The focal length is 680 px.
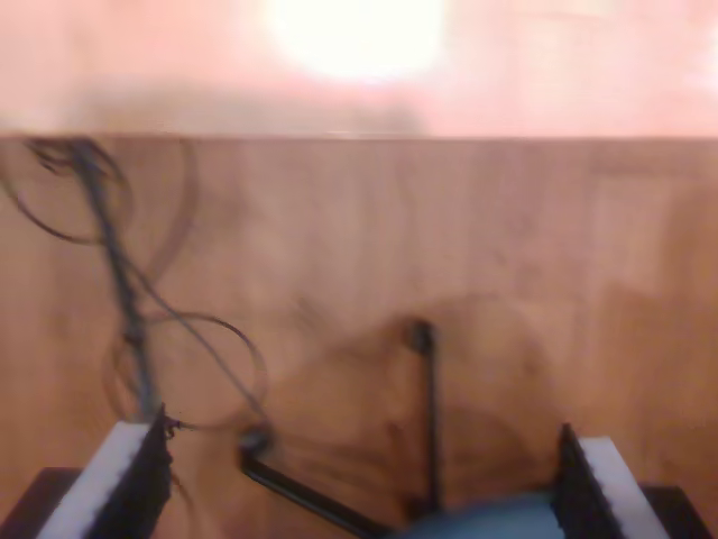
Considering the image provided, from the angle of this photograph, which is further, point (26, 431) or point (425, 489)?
point (425, 489)

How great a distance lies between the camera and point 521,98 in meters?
0.289

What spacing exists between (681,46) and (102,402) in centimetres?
29.6

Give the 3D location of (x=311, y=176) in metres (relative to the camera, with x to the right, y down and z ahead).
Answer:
(-0.024, -0.038, 0.290)

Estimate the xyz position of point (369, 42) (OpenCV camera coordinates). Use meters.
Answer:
(0.001, -0.090, 0.276)

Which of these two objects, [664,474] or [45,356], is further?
[664,474]

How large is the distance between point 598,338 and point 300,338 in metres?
0.142

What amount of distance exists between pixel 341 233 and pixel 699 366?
0.624 feet

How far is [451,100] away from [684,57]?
0.101 m

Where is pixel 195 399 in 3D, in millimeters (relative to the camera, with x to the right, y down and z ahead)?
(-79, 61, 315)

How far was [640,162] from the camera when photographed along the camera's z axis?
30.3cm

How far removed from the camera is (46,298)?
0.294m

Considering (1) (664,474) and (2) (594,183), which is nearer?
(2) (594,183)

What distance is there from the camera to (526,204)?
0.996ft

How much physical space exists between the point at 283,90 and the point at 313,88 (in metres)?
0.012

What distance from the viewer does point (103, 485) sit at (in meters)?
0.098

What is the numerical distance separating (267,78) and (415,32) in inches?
2.46

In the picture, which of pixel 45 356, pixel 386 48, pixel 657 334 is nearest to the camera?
pixel 386 48

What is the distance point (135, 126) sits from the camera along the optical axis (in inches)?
10.87

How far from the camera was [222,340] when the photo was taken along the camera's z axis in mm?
308

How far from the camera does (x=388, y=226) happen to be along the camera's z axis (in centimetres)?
30.0

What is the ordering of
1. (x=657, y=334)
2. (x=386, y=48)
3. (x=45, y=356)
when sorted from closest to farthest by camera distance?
(x=386, y=48) < (x=45, y=356) < (x=657, y=334)

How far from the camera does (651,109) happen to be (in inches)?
11.68
